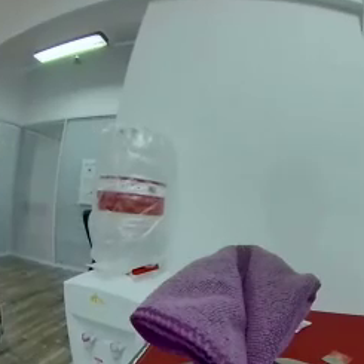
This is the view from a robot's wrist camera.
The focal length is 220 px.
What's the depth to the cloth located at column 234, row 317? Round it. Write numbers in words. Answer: Eight centimetres.
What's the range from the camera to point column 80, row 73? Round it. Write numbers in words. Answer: Three hundred ninety-four centimetres.
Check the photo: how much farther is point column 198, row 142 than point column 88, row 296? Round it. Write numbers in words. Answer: Thirty centimetres.
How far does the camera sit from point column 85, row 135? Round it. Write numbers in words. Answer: Three hundred eighty-five centimetres.
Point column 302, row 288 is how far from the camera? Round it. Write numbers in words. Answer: Nine centimetres.
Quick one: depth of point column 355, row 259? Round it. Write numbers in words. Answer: Sixty-three centimetres.
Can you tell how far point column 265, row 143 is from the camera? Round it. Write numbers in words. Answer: Eighty-three centimetres.
